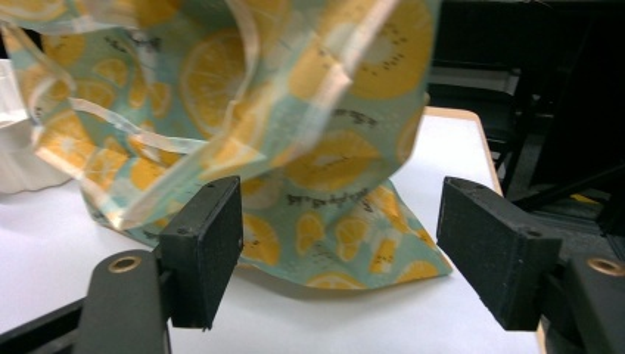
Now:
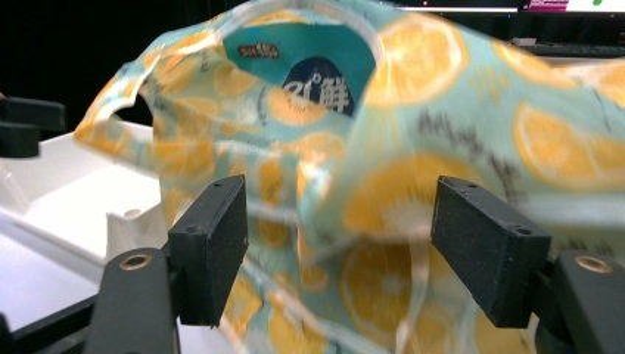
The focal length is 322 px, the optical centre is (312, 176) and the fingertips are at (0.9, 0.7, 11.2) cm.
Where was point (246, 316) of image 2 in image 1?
[113, 172]
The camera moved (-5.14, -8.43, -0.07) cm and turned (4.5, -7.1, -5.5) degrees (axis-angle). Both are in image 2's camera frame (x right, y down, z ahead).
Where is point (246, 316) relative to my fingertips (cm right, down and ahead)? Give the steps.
Same point in image 1: (113, 172)
Lens distortion: small
With the camera's turn undone = (113, 172) rotated by (-4.5, 7.1, 5.5) degrees = (164, 181)
Shift in y = 181 − 316 = -135 px
Pixels from centre = 181 − 176 = 5 px
Depth = (focal length × move down − pixels from centre × move ahead) ÷ shift = (322 × (-8.43) − 5 × (-0.07)) ÷ (-135) = (-2714.46 − (-0.35)) ÷ (-135) = -2714.11 ÷ (-135) = 20.1 cm
Right of the camera = (x − centre x) × depth ÷ focal length = (246 − 312) × 20.1 ÷ 322 = -4.1 cm
Down from the camera = (y − centre y) × depth ÷ focal length = (316 − 176) × 20.1 ÷ 322 = 8.7 cm
From the fingertips = (right, down, depth) − fingertips = (-4.1, 8.7, 20.1) − (0.9, 0.7, 11.2) = (-5.0, 8.0, 8.9) cm
Would closing now pinch that exact spot? no
